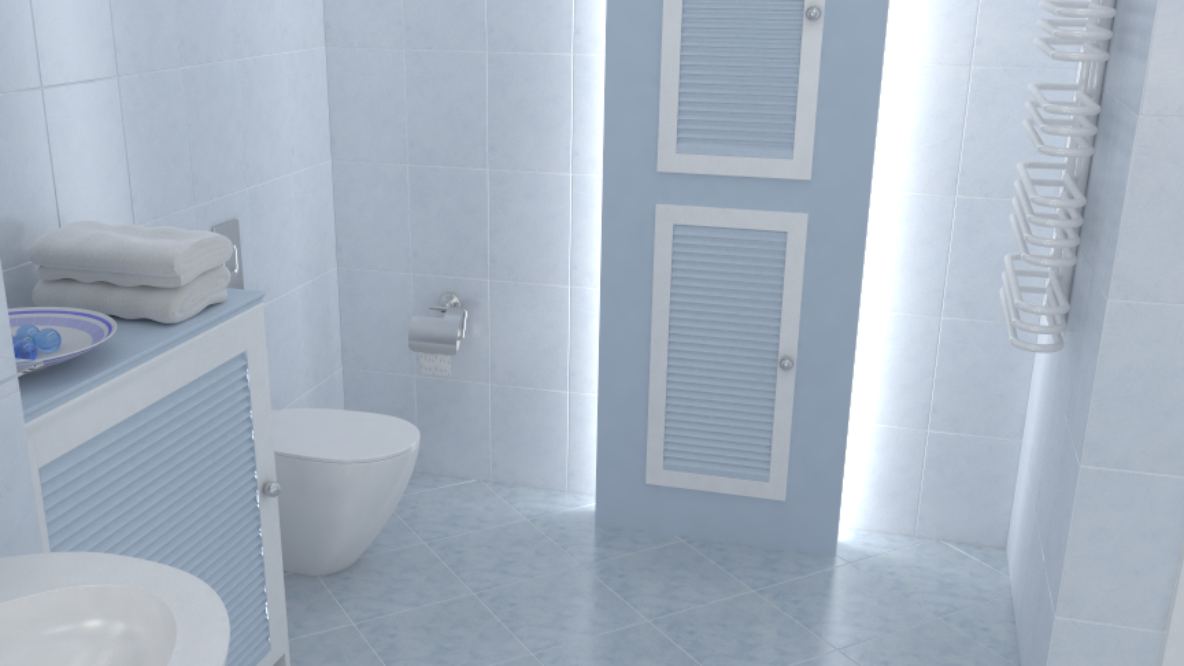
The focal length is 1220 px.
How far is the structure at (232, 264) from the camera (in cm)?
318.0
